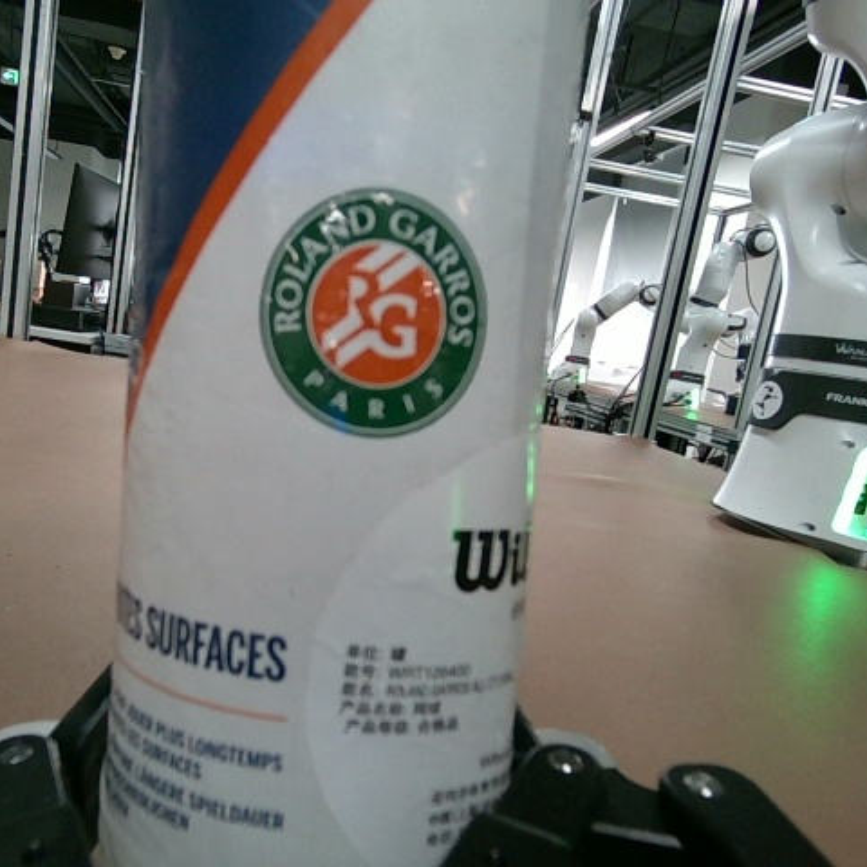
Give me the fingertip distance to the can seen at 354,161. About 12.4 cm.
